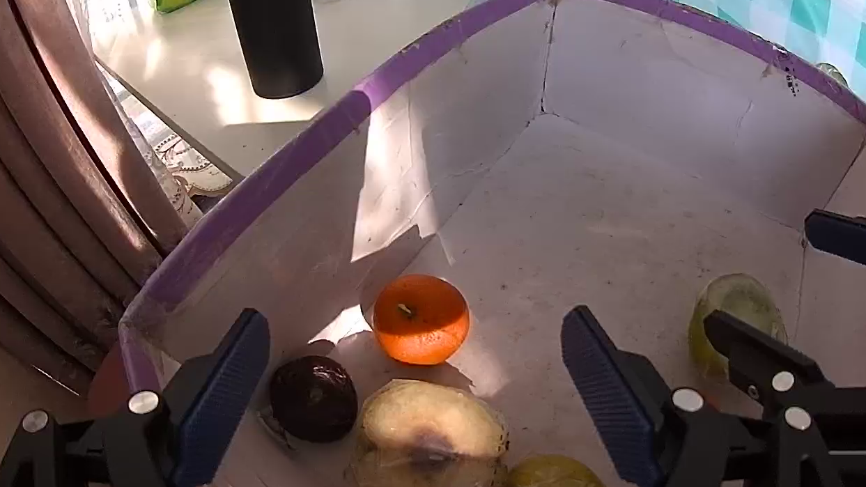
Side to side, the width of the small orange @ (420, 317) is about 4 centimetres.
